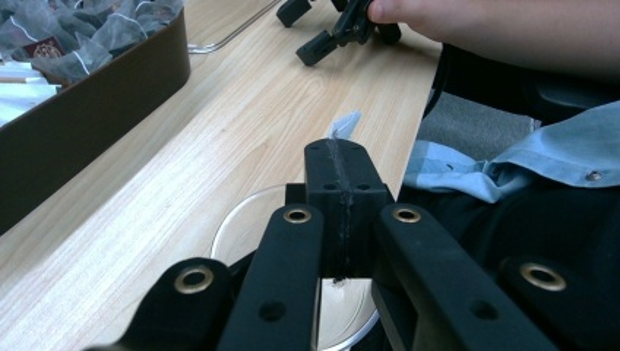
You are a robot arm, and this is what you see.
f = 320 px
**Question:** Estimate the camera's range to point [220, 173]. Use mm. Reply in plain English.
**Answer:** The estimated depth of point [220, 173] from the camera is 249 millimetres.

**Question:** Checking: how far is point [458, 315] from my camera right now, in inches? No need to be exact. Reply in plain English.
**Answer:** In camera coordinates, point [458, 315] has a depth of 2 inches.

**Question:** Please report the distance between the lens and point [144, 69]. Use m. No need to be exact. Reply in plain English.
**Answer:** From the lens, point [144, 69] is about 0.24 metres away.

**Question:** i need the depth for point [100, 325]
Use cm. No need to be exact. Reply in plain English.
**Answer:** From the lens, point [100, 325] is about 18 centimetres away.

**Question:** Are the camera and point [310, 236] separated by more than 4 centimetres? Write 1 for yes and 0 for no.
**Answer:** 1

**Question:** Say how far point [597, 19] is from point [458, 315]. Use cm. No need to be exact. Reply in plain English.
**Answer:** Point [458, 315] lies at a distance from point [597, 19] of about 43 centimetres.

